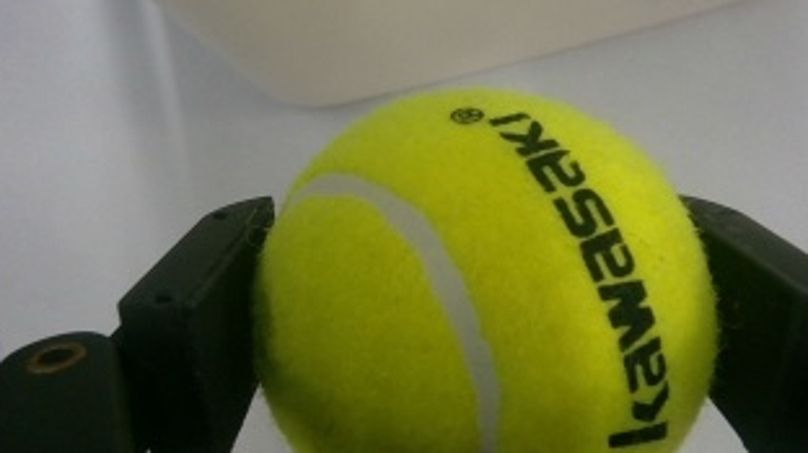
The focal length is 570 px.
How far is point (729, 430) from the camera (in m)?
0.23
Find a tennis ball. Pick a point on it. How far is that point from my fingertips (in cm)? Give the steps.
Where the fingertips would meet: at (470, 278), depth: about 11.2 cm
Tennis ball: at (485, 309), depth: about 6.4 cm
Forward = object depth - fingertip depth = 6.4 - 11.2 = -4.8 cm
Right of the fingertips: about -0.2 cm
Down from the fingertips: about 0.1 cm
Straight-line distance = sqrt(forward^2 + right^2 + down^2) = sqrt((-4.8)^2 + (-0.2)^2 + 0.1^2) = 4.8 cm
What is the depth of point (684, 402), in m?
0.07
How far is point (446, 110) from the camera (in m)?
0.08
